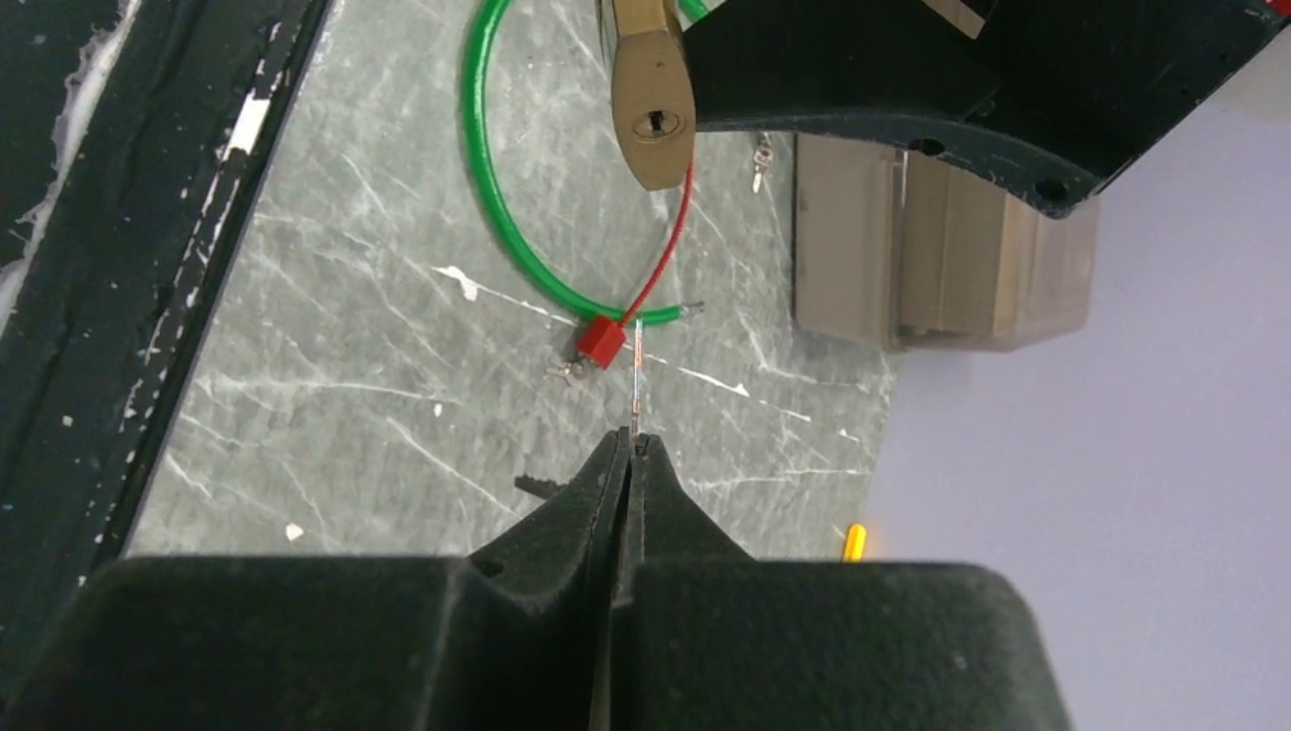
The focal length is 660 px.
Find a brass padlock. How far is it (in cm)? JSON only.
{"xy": [652, 98], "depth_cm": 12.7}
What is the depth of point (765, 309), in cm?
63.4
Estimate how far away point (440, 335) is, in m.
0.420
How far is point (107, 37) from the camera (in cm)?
29.2
